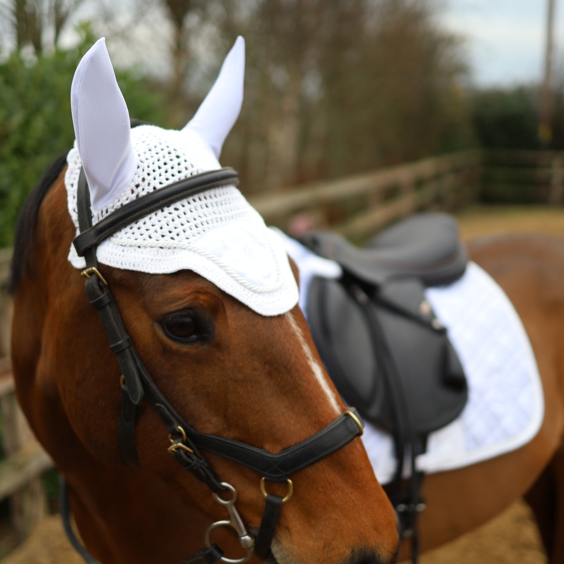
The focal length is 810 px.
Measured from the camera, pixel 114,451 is 1.27m away.
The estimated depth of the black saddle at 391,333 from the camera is 1.68m.
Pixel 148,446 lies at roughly 1.25m from the camera.
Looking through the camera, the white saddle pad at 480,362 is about 1.76m away.
